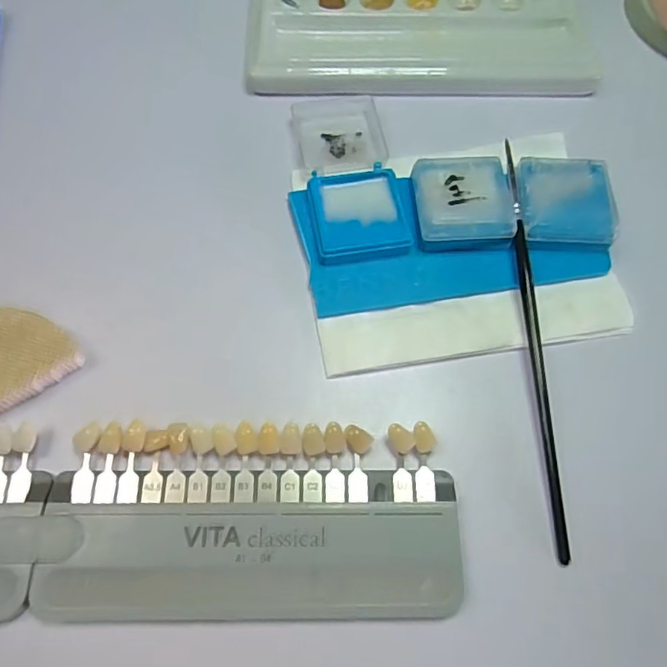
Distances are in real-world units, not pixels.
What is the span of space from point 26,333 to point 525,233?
8.32 inches

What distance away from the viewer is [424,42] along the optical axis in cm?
29.2

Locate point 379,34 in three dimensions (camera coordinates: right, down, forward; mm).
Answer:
(25, -161, 292)

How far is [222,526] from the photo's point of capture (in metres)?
0.19

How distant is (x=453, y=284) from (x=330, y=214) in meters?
0.06

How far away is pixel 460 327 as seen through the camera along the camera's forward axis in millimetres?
231

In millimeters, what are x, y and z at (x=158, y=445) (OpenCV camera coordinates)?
(-66, 42, 205)

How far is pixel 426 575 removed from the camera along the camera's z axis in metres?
0.19

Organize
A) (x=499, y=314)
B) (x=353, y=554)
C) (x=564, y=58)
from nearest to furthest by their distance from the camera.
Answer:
(x=353, y=554)
(x=499, y=314)
(x=564, y=58)

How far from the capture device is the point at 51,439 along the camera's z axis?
0.694 ft

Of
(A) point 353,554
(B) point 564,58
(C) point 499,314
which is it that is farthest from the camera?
(B) point 564,58

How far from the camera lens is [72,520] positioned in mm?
193

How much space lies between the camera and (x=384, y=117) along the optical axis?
0.890ft

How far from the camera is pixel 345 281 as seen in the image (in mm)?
236

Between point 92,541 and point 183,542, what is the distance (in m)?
0.03

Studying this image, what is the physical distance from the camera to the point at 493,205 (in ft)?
0.78

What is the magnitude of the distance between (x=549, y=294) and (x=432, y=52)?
0.485 feet

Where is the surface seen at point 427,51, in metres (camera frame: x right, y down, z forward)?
(0.050, -0.150, 0.289)

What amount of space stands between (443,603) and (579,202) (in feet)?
0.58

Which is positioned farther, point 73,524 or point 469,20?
point 469,20

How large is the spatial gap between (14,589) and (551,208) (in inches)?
10.06

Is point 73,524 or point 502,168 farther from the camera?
point 502,168

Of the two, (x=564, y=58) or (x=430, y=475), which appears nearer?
(x=430, y=475)
